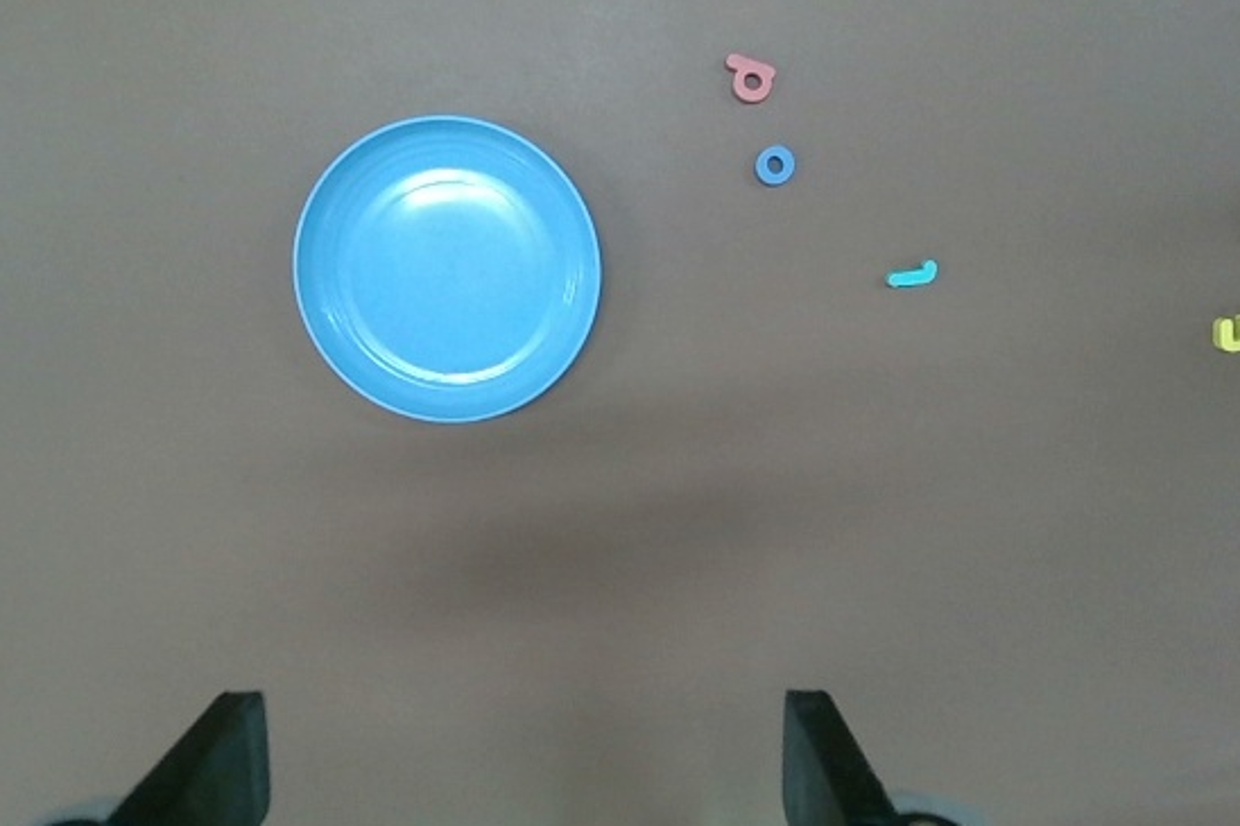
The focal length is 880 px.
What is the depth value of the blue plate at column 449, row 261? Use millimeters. About 580 millimeters from the camera.
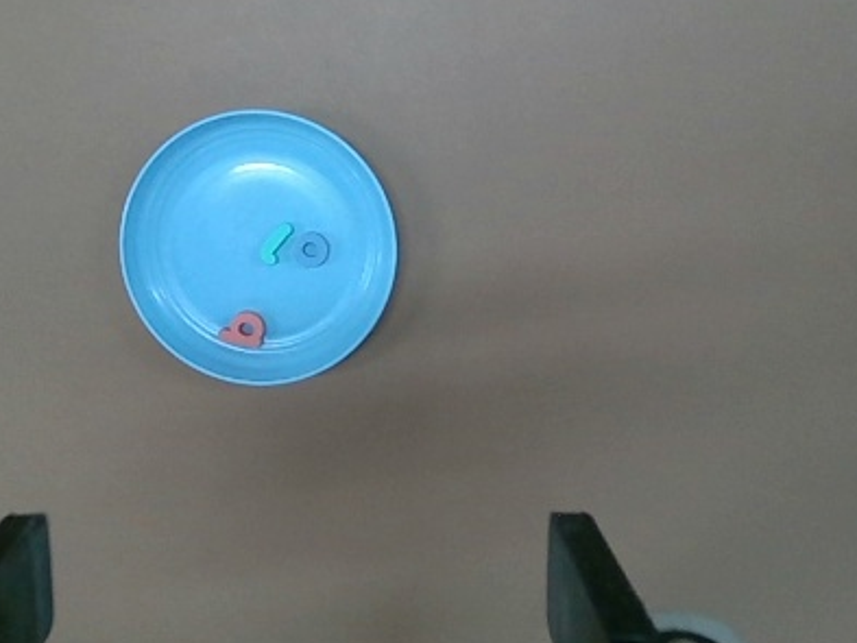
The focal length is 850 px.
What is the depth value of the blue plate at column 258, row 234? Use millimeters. About 614 millimeters from the camera.
